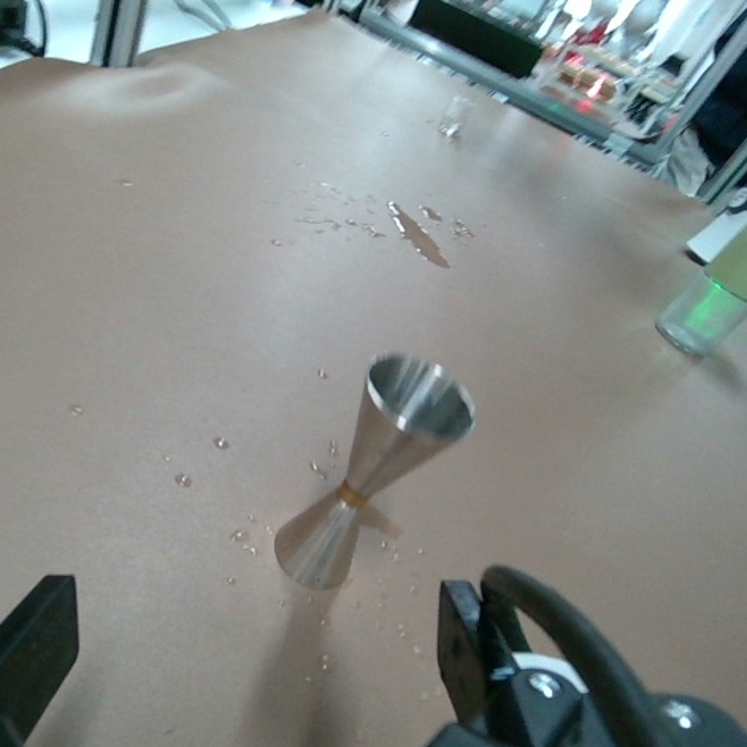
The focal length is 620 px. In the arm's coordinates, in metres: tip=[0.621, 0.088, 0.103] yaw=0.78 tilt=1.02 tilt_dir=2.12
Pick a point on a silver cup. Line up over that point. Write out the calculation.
Silver cup: pixel (375, 470)
Where the gripper would land: below the picture
Gap right in the picture ≈ 0.055 m
Gap up in the picture ≈ 0.087 m
Picture right, in the arm's axes = (cos(yaw), sin(yaw)) = (cos(0.78), sin(0.78)) = (0.711, 0.703)
Picture up, in the arm's axes = (-sin(yaw), cos(yaw)) = (-0.703, 0.711)
Move = gap right · picture right + gap up · picture up = 0.055 · (0.711, 0.703) + 0.087 · (-0.703, 0.711) = (-0.022, 0.101) m
Goal = tip + move = (0.621, 0.088) + (-0.022, 0.101) = (0.599, 0.189) m
Length of the move = √((-0.022)² + 0.101²) = 0.103 m
Already lined up (within 0.02 m)? 0.103 ≥ 0.02, so no
